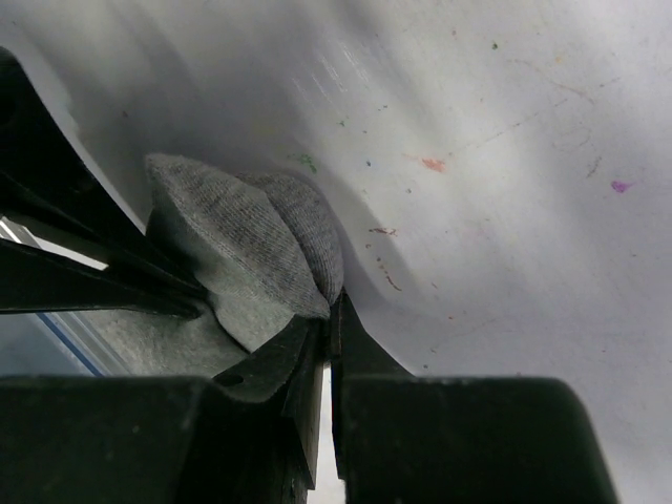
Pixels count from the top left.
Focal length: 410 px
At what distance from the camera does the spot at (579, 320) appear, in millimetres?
110
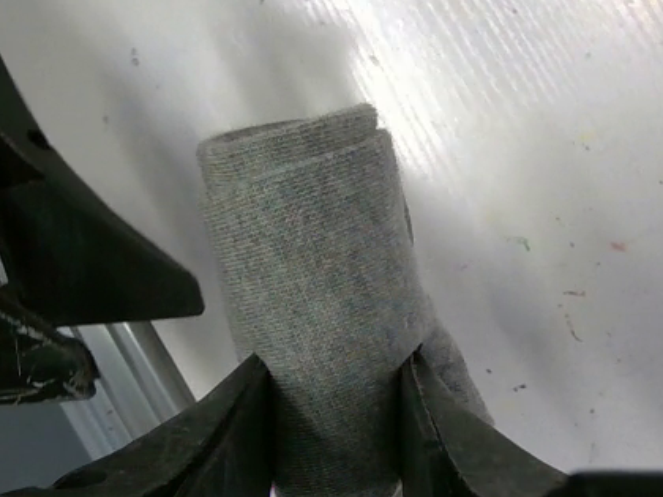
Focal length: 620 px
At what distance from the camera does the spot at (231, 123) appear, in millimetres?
327
